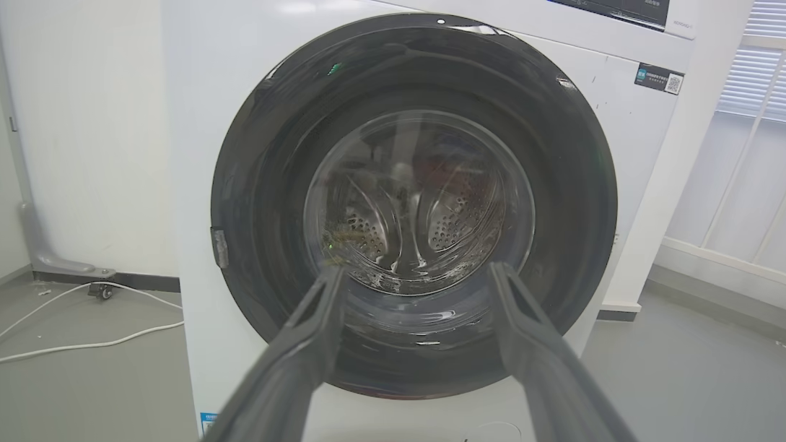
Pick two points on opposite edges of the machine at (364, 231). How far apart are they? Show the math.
True span ≈ 59.6 cm
Edges: (177, 231), (627, 231)
Apparent span = 627 - 177 = 450 px
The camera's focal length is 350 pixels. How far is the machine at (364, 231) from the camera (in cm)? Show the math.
Distance from the camera = focal length × true span / apparent span = 350 × 59.6 / 450 = 46.4 cm
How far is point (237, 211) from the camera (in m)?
0.400
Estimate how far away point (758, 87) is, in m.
1.396
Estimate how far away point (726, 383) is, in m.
1.056
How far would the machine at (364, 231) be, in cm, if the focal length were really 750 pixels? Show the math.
Distance from the camera = focal length × true span / apparent span = 750 × 59.6 / 450 = 99.3 cm
